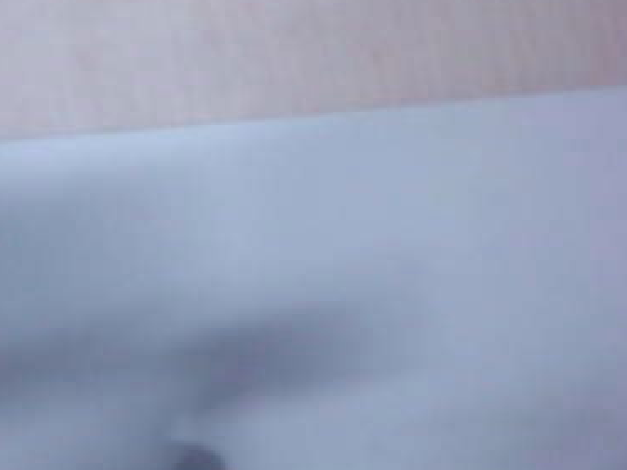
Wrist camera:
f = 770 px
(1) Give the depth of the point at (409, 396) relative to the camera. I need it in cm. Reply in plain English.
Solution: The camera is 12.8 centimeters from the point at (409, 396).
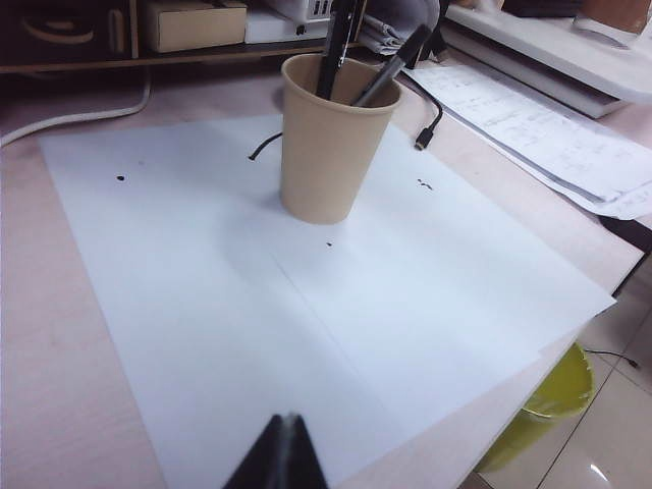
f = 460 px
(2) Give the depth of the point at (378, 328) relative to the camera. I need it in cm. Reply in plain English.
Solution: The camera is 26.2 centimeters from the point at (378, 328).
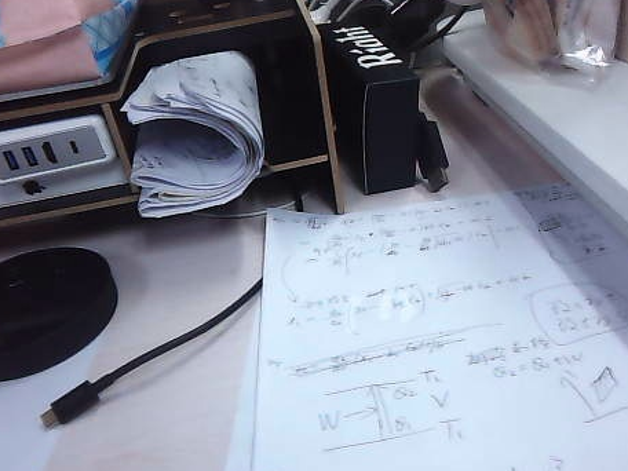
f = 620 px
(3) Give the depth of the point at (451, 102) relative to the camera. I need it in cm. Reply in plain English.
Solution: The camera is 56.0 centimeters from the point at (451, 102).
